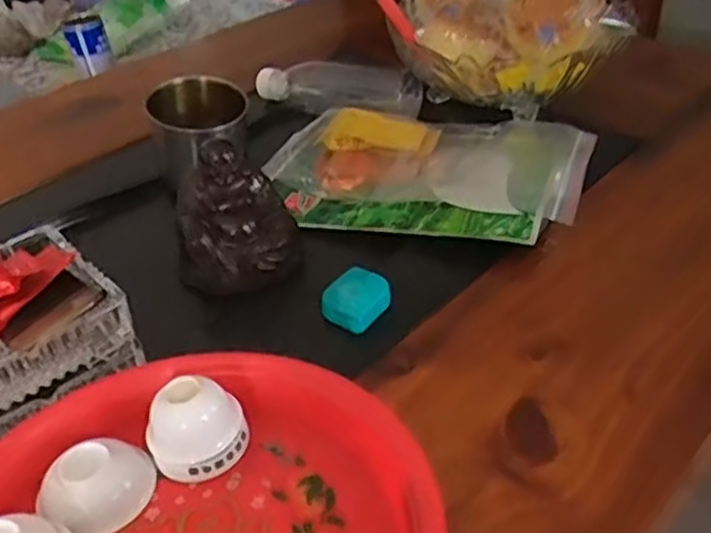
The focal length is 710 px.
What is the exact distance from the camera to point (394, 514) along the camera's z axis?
14.05 inches

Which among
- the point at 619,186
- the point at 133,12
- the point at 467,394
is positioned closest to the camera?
the point at 467,394

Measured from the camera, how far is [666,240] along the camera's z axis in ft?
3.246

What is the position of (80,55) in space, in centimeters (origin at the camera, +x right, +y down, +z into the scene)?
(-45.0, -34.6, 119.2)

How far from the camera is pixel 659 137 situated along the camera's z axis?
2.538 feet

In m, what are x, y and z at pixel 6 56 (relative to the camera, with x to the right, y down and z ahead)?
(-0.671, -0.404, 1.407)

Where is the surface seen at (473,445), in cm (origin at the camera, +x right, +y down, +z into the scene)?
(6.7, 10.2, 40.3)

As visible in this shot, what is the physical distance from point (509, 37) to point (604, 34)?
0.264ft

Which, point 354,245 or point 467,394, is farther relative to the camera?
point 354,245

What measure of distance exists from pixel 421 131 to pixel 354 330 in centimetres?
25.0

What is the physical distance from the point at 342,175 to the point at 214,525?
33.9 centimetres

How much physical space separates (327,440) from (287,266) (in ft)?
0.588

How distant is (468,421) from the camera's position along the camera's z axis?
41.7 centimetres

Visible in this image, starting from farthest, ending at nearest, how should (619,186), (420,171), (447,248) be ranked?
(619,186) → (420,171) → (447,248)

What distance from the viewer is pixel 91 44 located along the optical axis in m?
1.184

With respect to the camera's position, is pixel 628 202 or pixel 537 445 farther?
pixel 628 202

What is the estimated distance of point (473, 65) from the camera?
0.603m

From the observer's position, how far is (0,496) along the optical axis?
0.381m

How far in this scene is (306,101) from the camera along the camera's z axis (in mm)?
756

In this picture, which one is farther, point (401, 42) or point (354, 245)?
point (401, 42)

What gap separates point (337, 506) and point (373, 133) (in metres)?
0.389

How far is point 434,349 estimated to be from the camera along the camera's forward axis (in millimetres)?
463

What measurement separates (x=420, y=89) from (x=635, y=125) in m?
0.253
